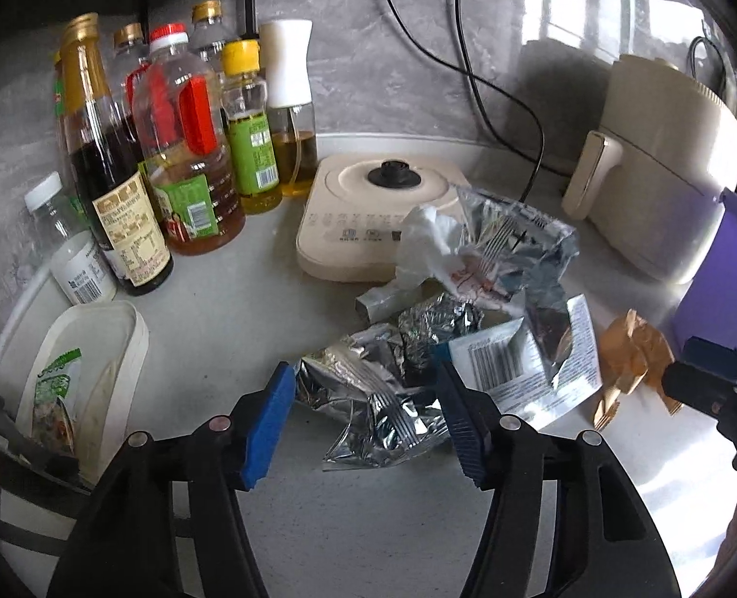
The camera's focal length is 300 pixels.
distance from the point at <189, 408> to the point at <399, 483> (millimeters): 128
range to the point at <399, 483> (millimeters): 128
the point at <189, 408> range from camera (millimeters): 147
